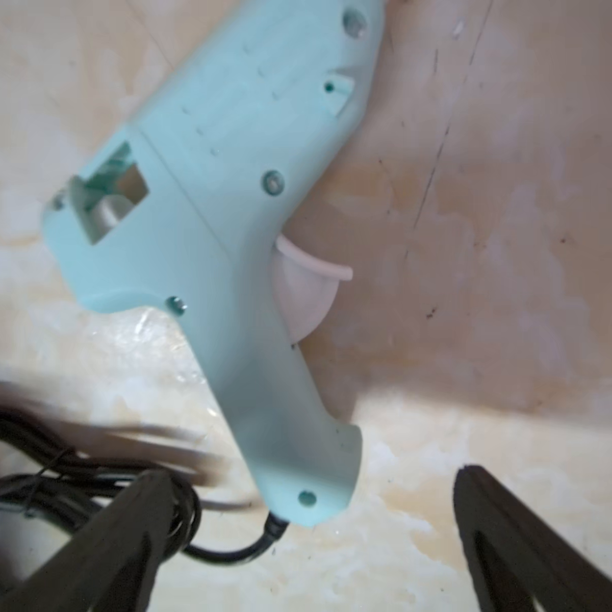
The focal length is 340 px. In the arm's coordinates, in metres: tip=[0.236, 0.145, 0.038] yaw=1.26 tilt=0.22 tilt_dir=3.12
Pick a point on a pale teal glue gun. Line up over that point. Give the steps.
Pale teal glue gun: pixel (219, 211)
Where the gripper would land: (309, 487)
Offset right in the picture ≈ -0.023 m
Offset up in the picture ≈ 0.071 m
Picture right, in the arm's axes = (cos(yaw), sin(yaw)) = (cos(1.26), sin(1.26)) = (0.306, 0.952)
Picture up, in the arm's axes = (-sin(yaw), cos(yaw)) = (-0.952, 0.306)
Move = offset right × picture right + offset up × picture up = -0.023 × (0.306, 0.952) + 0.071 × (-0.952, 0.306) = (-0.075, 0.000) m
New position = tip + move = (0.236, 0.145) + (-0.075, 0.000) = (0.161, 0.145) m
Distance to move = √((-0.075)² + 0.000²) = 0.075 m
Lined up to begin with (within 0.02 m)? 0.075 ≥ 0.02, so no
